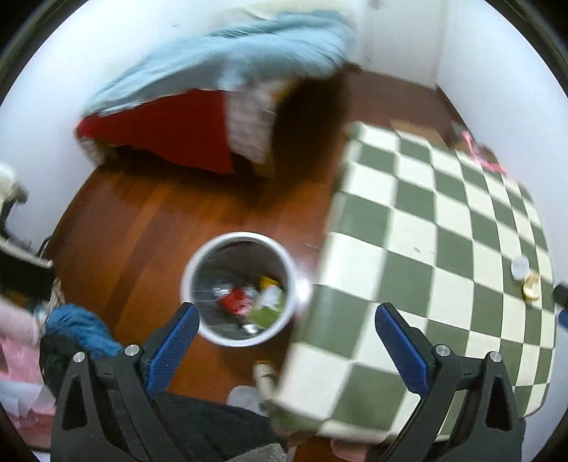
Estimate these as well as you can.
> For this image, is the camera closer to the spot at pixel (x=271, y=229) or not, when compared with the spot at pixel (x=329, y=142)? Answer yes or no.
Yes
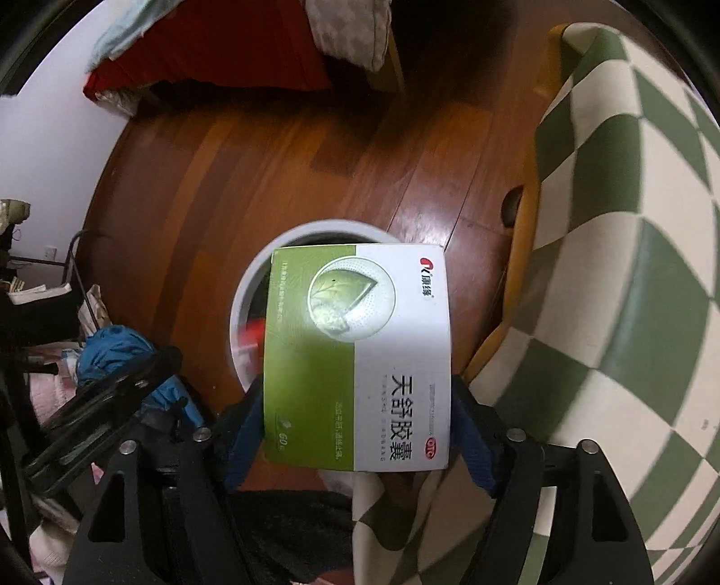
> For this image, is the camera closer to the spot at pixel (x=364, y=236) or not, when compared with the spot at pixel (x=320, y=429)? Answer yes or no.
No
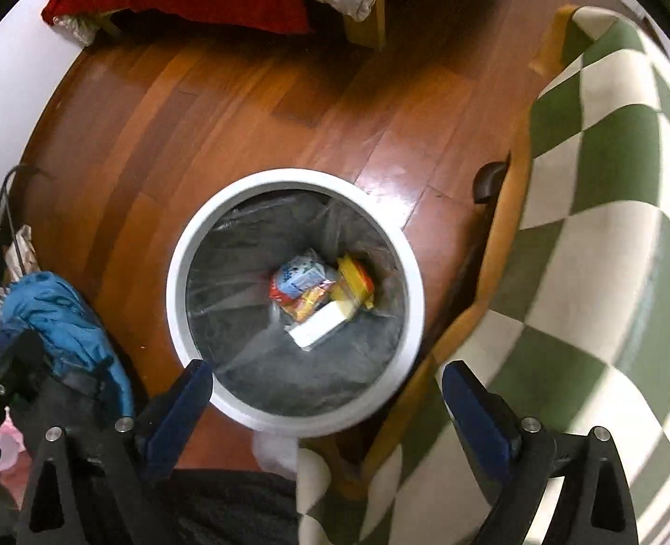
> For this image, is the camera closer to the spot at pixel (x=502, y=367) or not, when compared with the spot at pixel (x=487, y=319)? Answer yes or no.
Yes
